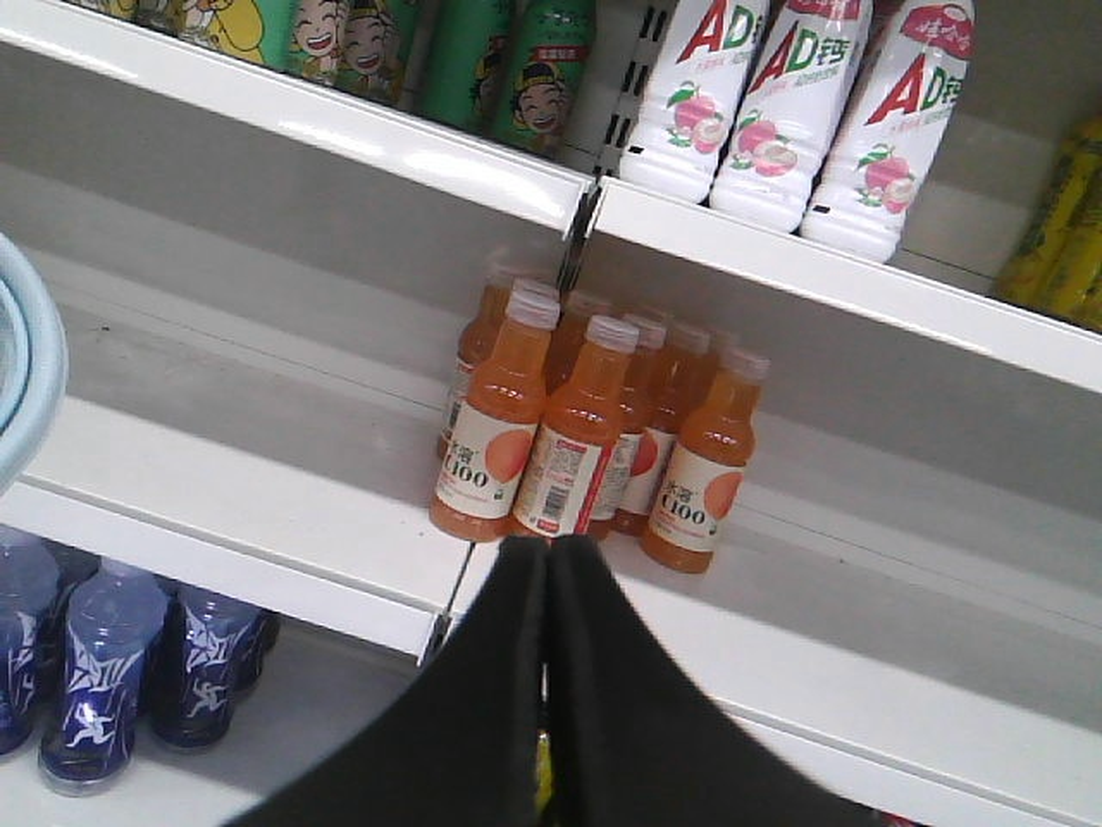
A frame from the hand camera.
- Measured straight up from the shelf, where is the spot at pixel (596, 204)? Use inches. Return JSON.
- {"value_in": 11.1}
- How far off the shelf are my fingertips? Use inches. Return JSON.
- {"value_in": 10.1}
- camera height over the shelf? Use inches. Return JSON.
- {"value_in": 12.5}
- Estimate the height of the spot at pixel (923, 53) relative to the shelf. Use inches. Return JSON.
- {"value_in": 16.8}
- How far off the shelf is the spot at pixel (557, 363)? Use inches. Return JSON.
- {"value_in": 5.5}
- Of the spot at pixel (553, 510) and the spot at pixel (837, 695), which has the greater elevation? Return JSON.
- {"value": "spot at pixel (553, 510)"}
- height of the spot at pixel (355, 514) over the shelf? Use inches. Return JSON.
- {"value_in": 0.0}
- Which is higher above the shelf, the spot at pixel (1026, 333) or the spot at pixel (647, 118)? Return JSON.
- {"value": "spot at pixel (647, 118)"}
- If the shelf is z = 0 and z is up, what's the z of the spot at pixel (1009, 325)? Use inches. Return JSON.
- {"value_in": 11.5}
